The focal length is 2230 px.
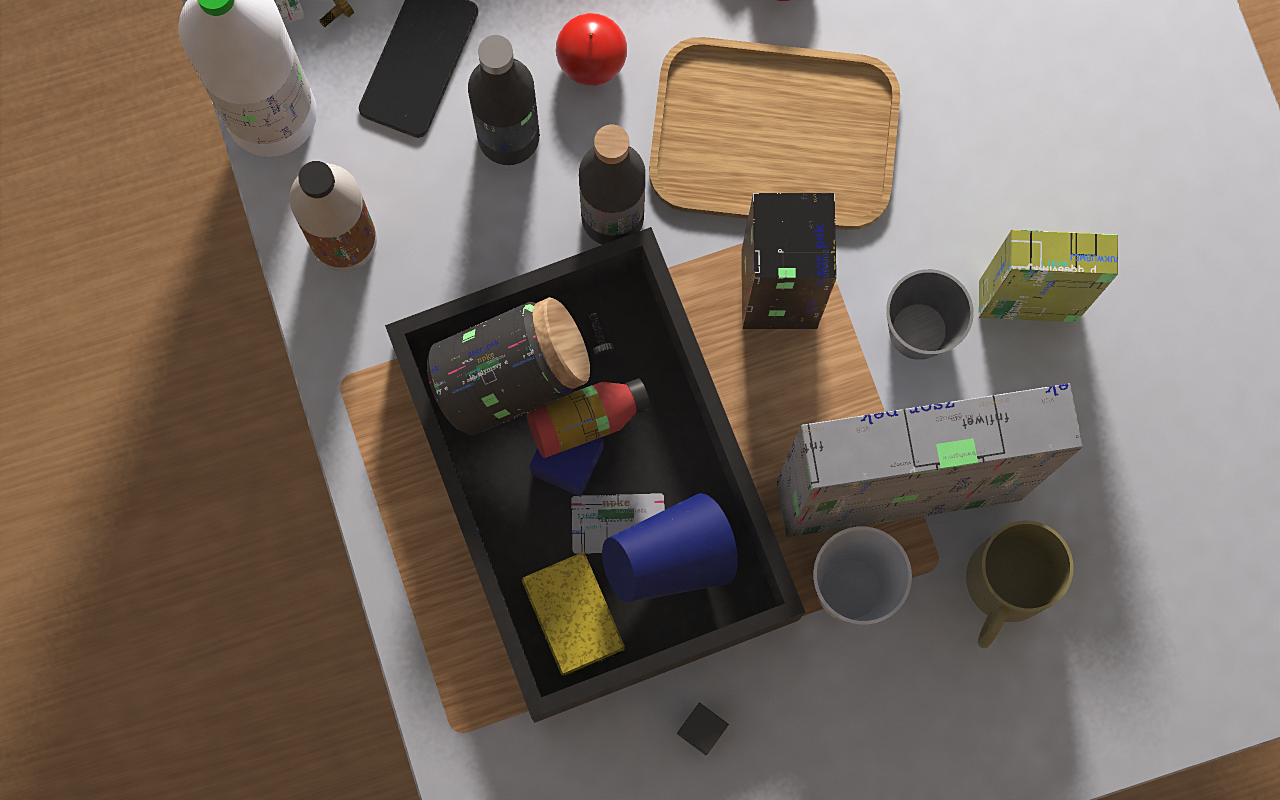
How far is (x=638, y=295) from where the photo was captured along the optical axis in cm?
211.1

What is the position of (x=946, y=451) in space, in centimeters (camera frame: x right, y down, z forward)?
(24.7, 4.1, 179.5)

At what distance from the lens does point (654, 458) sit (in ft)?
6.827

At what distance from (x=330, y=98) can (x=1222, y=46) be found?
867mm

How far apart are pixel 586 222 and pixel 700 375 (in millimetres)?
189

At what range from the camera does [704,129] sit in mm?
2144

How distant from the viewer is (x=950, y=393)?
2.098 m

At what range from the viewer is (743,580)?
6.756ft

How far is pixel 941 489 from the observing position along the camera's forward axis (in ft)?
6.275

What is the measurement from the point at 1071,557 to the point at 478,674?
21.50 inches

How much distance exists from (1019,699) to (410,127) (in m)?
0.786

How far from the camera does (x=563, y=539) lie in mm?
2065

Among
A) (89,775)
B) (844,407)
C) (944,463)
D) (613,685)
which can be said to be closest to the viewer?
(944,463)

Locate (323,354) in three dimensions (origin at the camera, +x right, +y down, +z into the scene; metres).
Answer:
(-0.298, -0.043, 2.101)

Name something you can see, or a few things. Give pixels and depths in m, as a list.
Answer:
- tray (773, 128): 2.145 m

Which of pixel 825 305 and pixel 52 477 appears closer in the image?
pixel 825 305

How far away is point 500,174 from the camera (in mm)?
2137

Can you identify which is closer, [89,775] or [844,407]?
[844,407]
